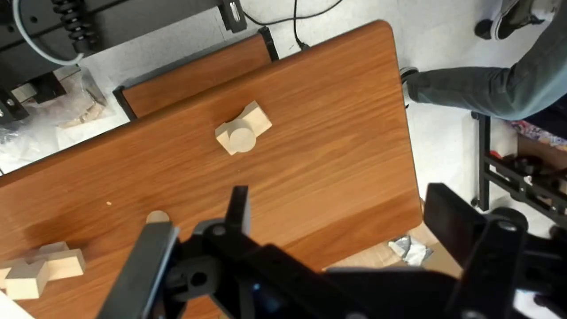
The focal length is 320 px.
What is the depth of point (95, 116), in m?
1.041
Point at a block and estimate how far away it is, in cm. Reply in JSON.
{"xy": [28, 276], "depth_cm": 34.6}
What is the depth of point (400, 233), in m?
0.533
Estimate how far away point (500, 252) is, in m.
0.090
